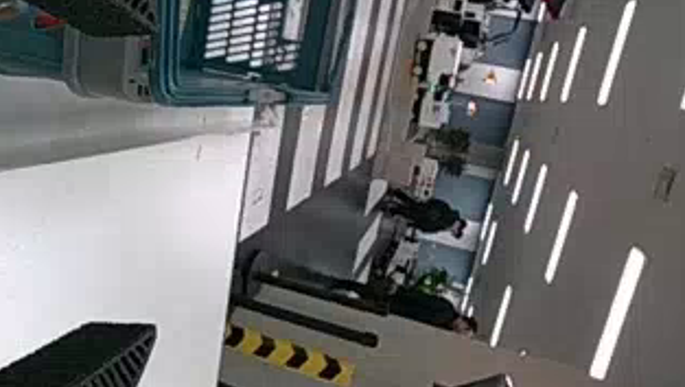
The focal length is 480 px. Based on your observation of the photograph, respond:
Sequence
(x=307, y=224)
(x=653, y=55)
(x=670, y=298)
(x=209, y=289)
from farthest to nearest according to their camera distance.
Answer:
1. (x=653, y=55)
2. (x=307, y=224)
3. (x=670, y=298)
4. (x=209, y=289)

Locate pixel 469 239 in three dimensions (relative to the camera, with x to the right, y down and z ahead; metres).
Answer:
(3.285, 1.188, 12.394)

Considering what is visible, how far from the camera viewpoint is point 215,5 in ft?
1.575

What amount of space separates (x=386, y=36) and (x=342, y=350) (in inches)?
151.05

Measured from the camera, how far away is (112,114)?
0.409 m

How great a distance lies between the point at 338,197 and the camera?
16.522 ft

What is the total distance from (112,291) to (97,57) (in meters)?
0.342

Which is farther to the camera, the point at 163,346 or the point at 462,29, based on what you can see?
the point at 462,29

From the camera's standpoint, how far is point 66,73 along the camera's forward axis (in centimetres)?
19.7

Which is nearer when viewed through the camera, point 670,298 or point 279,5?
point 279,5

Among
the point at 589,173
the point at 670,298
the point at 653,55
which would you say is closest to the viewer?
the point at 670,298

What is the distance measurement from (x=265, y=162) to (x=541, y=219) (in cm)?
610.6

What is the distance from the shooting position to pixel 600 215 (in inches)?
198.64

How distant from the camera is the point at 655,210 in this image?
12.465ft

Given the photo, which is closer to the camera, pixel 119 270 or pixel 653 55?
pixel 119 270

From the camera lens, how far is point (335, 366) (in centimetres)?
254.5

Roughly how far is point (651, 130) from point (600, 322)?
5.950 feet

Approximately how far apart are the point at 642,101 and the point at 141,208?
527.4 centimetres

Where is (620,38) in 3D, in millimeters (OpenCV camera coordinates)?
(3382, -1898, 5709)

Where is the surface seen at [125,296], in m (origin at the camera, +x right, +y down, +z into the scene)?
(-0.226, 0.107, 0.495)

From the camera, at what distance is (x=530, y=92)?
10913 mm

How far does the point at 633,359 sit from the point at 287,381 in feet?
8.690

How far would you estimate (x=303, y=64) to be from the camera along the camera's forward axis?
46.7 cm
